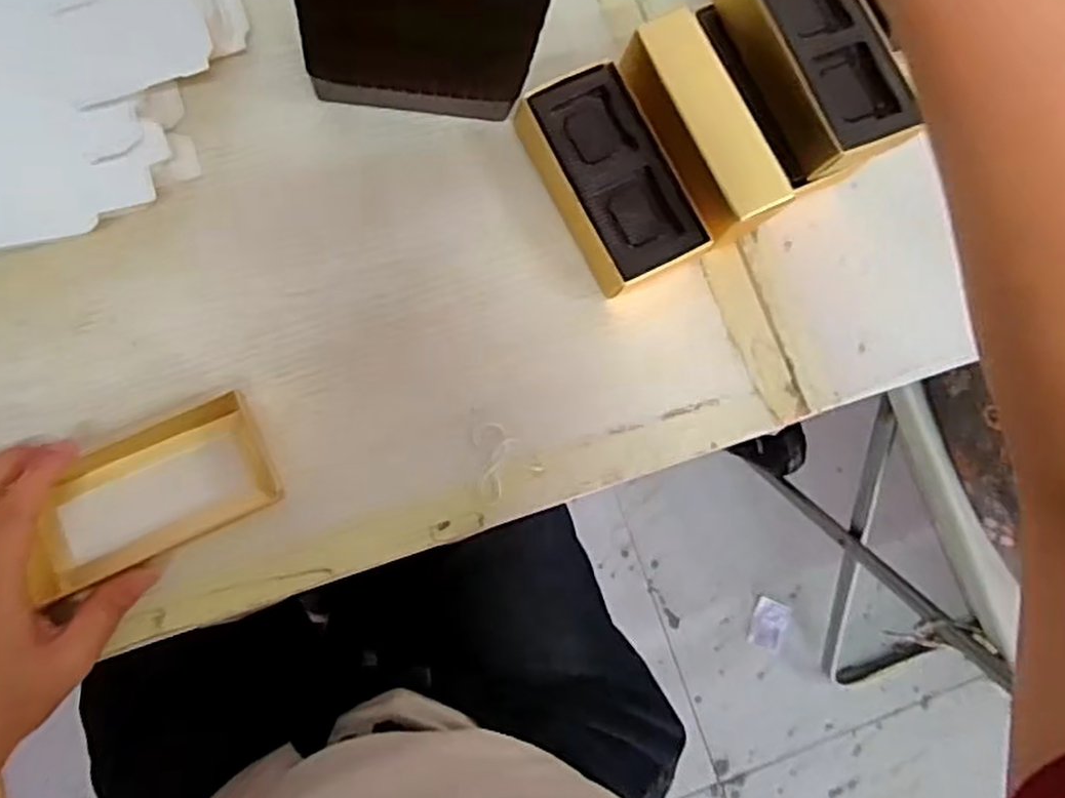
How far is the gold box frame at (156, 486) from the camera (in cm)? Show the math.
Edges: (30, 573), (271, 460)
Real size ≈ 12.8 cm
Size in the image = √((271 - 30)² + (573 - 460)²) = 266 px
Focal length ≈ 760 px
Distance from the camera = focal length × real size / size in the image = 760 × 12.8 / 266 = 36.6 cm
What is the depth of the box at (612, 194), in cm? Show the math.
Edges: (558, 81), (662, 270)
Real size ≈ 11.6 cm
Size in the image = √((662 - 558)² + (270 - 81)²) = 216 px
Distance from the camera = focal length × real size / size in the image = 760 × 11.6 / 216 = 40.8 cm
